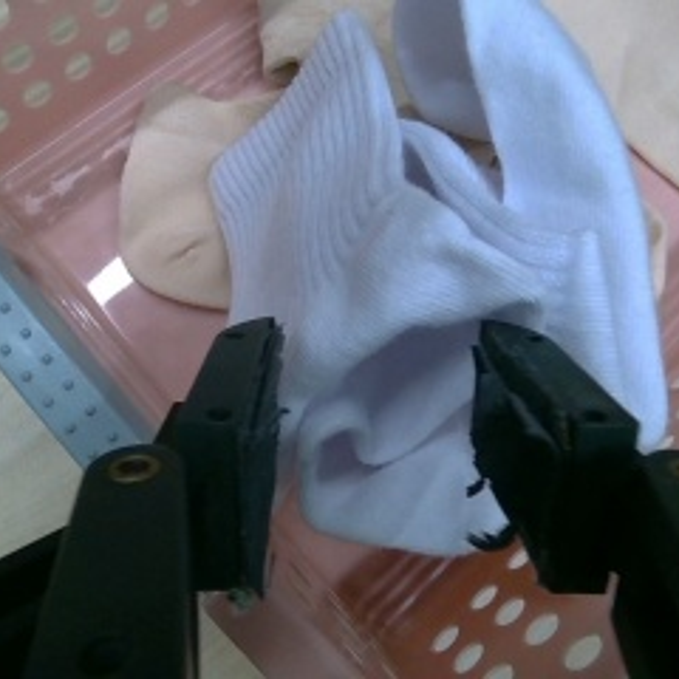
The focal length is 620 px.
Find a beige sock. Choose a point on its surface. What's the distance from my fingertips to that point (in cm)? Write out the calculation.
Where the fingertips would meet: at (377, 380), depth ≈ 11.4 cm
Beige sock: at (173, 247), depth ≈ 19.4 cm
Ahead = object depth − fingertip depth = 19.4 − 11.4 = 8.0 cm
Right of the fingertips ≈ -5.7 cm
Down from the fingertips ≈ -3.7 cm
Distance = √(ahead² + right² + down²) = √(8.0² + (-5.7)² + (-3.7)²) = 10.5 cm
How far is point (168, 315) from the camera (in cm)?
19.3
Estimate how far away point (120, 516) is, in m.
0.06
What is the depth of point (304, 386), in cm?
10.2
